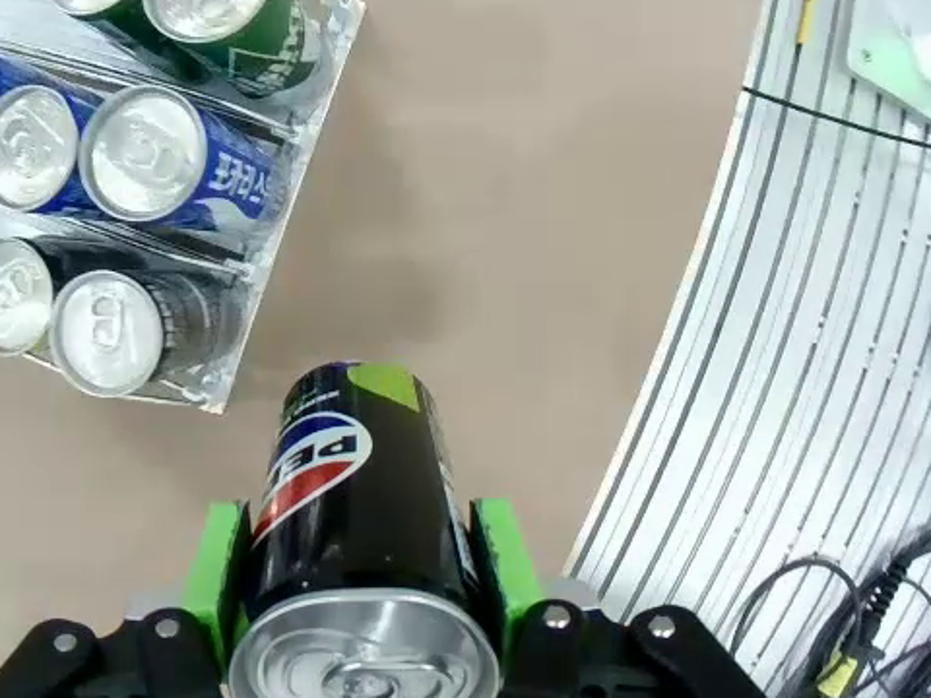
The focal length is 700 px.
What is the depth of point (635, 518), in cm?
51.0
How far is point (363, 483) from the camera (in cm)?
13.3
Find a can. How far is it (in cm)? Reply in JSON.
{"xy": [363, 660], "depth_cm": 10.8}
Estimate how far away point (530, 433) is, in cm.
38.1
